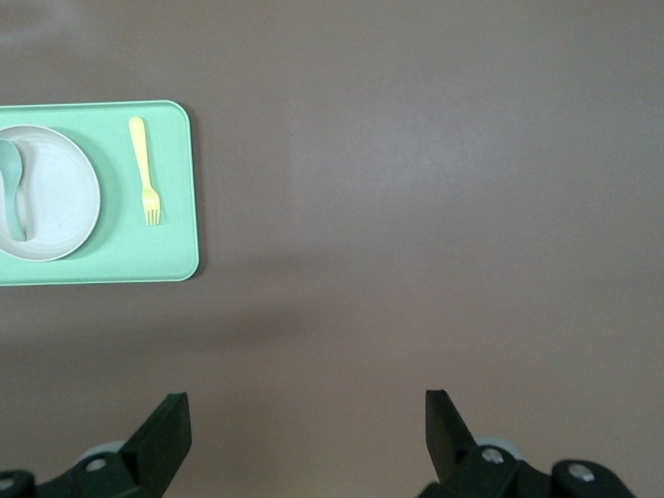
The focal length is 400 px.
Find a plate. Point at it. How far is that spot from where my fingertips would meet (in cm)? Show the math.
Where the fingertips would meet: at (308, 396), depth ≈ 16.4 cm
Plate: at (58, 199), depth ≈ 59.8 cm
Forward = object depth - fingertip depth = 59.8 - 16.4 = 43.4 cm
Right of the fingertips ≈ -40.4 cm
Down from the fingertips ≈ -13.6 cm
Straight-line distance = √(forward² + right² + down²) = √(43.4² + (-40.4)² + (-13.6)²) = 60.8 cm
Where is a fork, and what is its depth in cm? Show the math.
Position in the image: (137, 127)
Edge pixels: (136, 116), (155, 224)
Size in the image = √((155 - 136)² + (224 - 116)²) = 110 px
Real size ≈ 16.0 cm
Depth = focal length × real size / size in the image = 400 × 16.0 / 110 = 58.2 cm
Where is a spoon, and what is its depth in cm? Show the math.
Position in the image: (10, 158)
Edge pixels: (10, 141), (14, 237)
Size in the image = √((14 - 10)² + (237 - 141)²) = 96 px
Real size ≈ 14.1 cm
Depth = focal length × real size / size in the image = 400 × 14.1 / 96 = 58.8 cm
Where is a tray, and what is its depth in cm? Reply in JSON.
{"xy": [126, 249], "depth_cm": 60.9}
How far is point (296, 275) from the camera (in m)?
0.61
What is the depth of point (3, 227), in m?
0.60
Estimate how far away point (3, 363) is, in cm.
63.8
